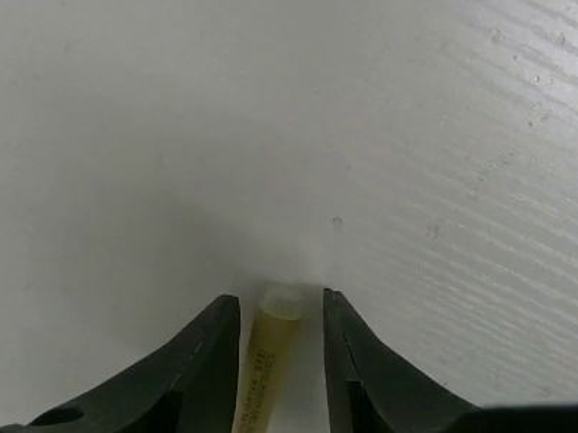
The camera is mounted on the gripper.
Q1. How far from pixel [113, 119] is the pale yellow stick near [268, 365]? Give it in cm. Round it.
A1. 8

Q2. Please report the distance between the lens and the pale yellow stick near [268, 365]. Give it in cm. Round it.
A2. 15

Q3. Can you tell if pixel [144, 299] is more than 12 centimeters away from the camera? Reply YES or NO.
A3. YES

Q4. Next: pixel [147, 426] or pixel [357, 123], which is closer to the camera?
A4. pixel [147, 426]

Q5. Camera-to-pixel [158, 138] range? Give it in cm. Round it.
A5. 15

